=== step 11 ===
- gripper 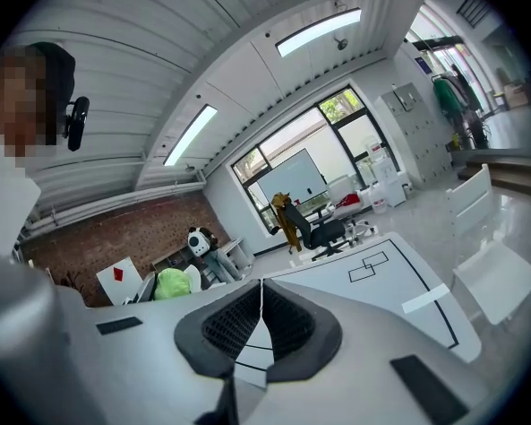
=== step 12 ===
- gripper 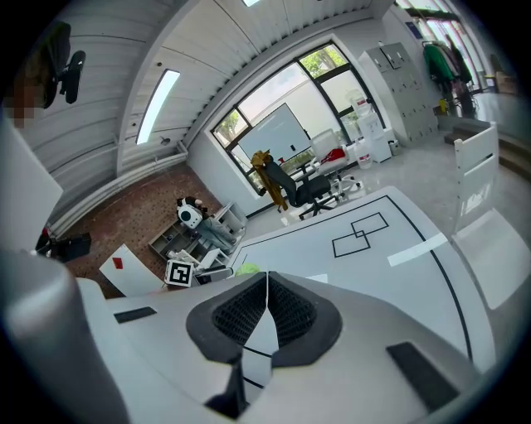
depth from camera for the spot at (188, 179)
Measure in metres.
3.07
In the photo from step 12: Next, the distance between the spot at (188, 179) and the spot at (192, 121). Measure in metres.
1.49
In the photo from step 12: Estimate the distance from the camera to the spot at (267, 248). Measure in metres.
0.53
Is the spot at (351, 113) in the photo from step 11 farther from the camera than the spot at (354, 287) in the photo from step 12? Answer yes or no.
yes
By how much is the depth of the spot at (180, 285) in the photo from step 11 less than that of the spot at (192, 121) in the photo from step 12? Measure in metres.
2.09
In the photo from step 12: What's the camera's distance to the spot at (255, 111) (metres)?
2.35
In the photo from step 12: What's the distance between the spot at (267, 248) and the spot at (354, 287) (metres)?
0.37
